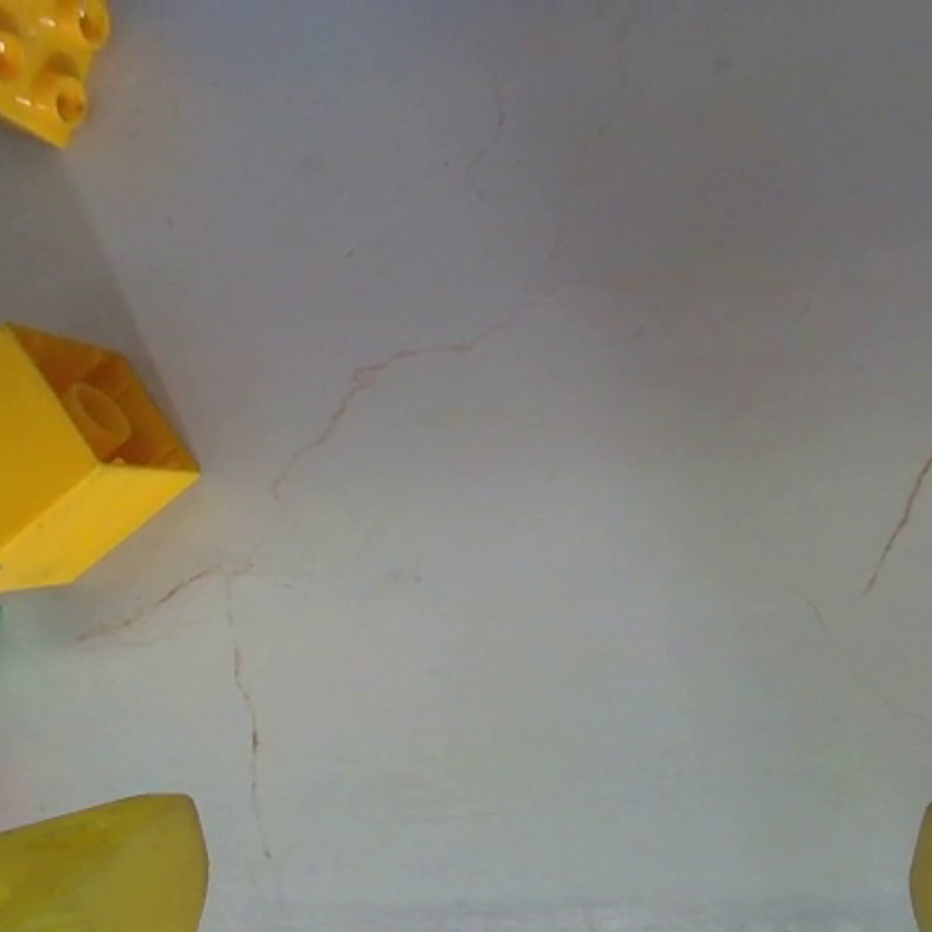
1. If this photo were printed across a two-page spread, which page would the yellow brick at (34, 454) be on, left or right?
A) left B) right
A) left
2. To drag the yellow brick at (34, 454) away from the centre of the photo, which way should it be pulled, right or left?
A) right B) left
B) left
